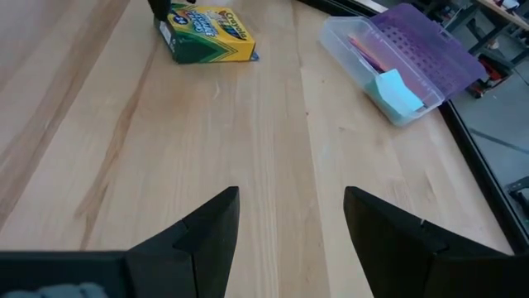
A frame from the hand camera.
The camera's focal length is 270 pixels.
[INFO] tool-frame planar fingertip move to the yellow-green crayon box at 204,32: 79 mm left, then 74 mm up
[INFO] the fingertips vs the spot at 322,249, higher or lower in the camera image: higher
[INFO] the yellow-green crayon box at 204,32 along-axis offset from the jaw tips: 229 mm
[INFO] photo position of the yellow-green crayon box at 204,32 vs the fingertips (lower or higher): higher
